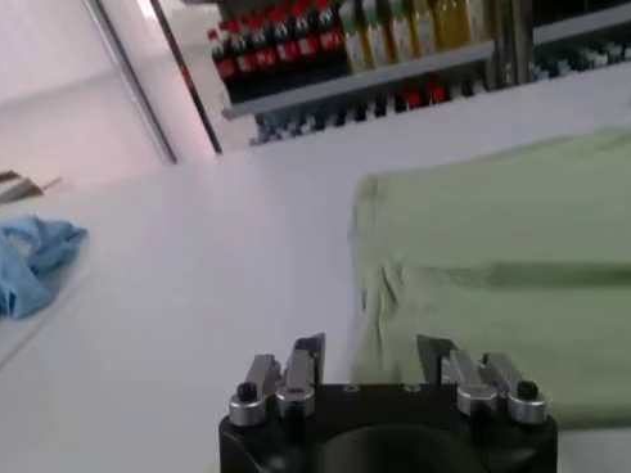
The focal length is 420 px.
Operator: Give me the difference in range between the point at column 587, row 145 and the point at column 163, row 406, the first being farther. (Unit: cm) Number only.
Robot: 10.3
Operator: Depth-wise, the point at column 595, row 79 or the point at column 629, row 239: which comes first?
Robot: point at column 629, row 239
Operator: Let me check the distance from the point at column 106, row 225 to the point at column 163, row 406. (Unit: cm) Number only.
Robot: 39.6
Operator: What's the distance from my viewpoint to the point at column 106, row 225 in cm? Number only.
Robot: 62.7
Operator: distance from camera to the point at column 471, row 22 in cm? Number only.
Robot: 118.4
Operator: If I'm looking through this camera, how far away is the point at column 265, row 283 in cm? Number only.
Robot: 40.0
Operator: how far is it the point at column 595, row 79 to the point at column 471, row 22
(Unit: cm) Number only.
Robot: 74.2
